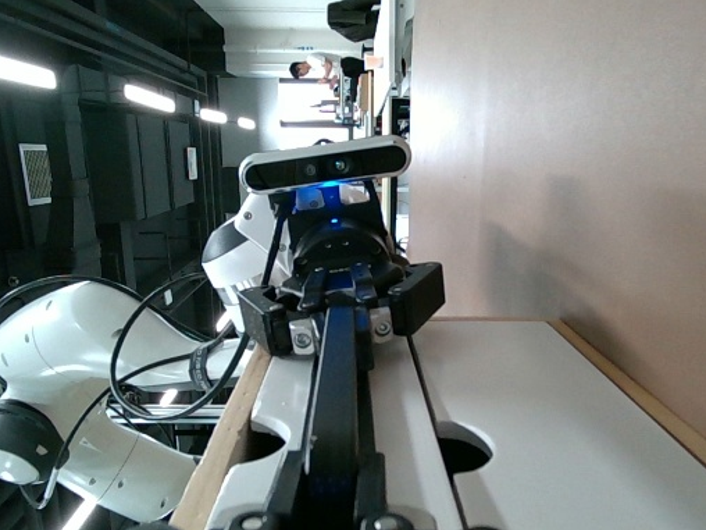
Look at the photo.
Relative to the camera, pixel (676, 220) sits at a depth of 25.3 cm.
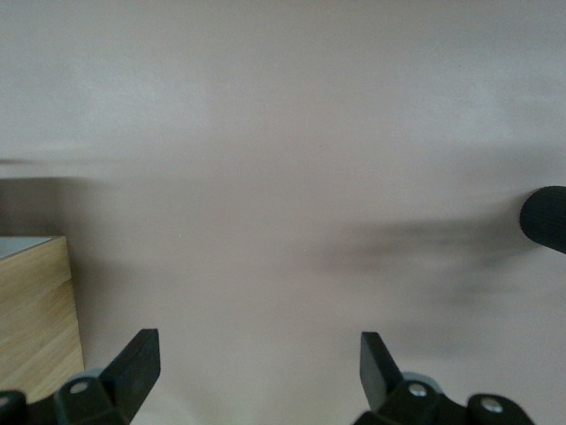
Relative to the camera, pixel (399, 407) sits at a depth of 9.5 cm.
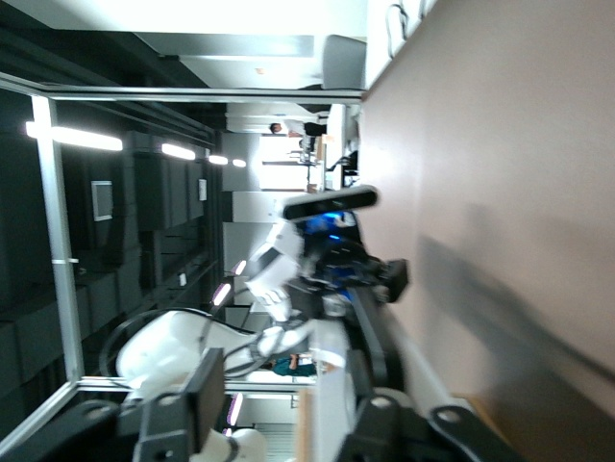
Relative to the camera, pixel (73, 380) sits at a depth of 153.9 cm.
